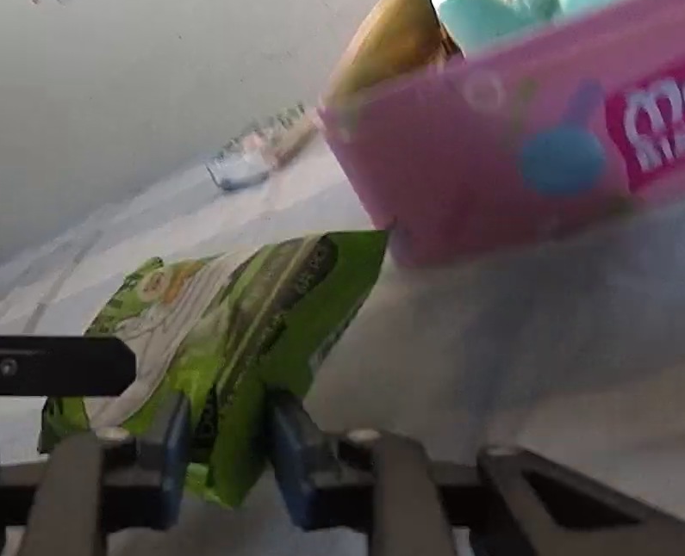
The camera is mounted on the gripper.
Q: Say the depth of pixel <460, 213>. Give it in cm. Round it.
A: 24
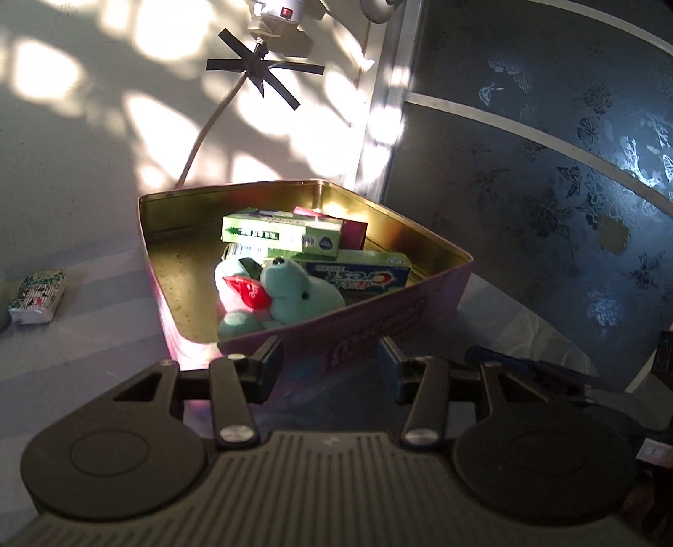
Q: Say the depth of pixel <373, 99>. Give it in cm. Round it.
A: 58
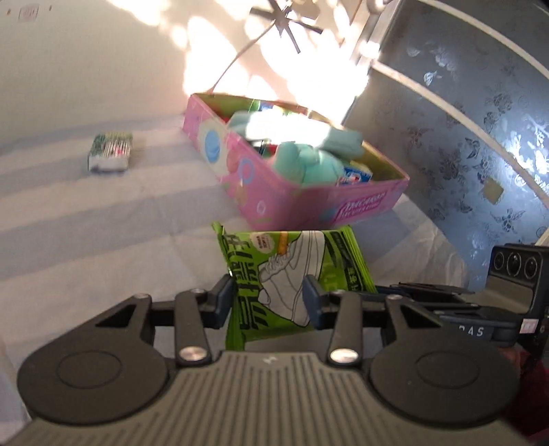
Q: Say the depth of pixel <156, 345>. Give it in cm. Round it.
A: 15
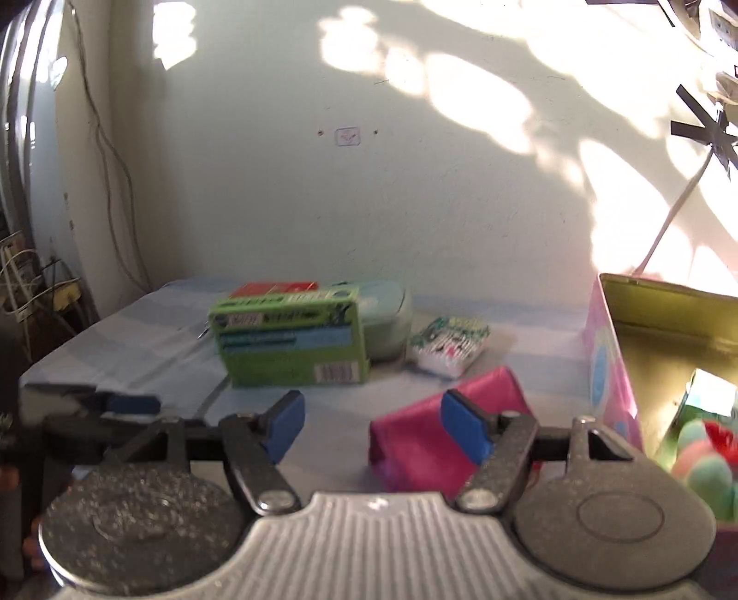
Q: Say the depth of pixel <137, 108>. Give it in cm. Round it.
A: 47
